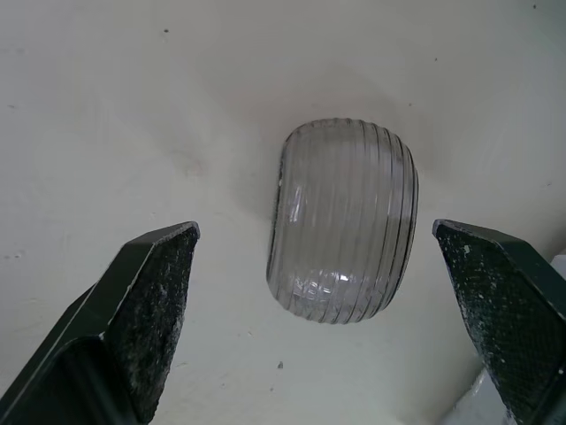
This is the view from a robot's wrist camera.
is pixel (370,170) further away than 0.2 meters from cam
1. Yes
2. No
2. No
Compare the depth of pixel (140,274) and pixel (230,405); which is closer to the camera?
1. pixel (140,274)
2. pixel (230,405)
1. pixel (140,274)
Checking: how far is pixel (246,400) from my camera right now?
1. 0.24 meters
2. 0.13 meters
3. 0.42 meters
4. 0.08 meters
2. 0.13 meters
Determine whether pixel (346,68) is located at a distance greater than 0.2 meters from the camera.
1. Yes
2. No
2. No
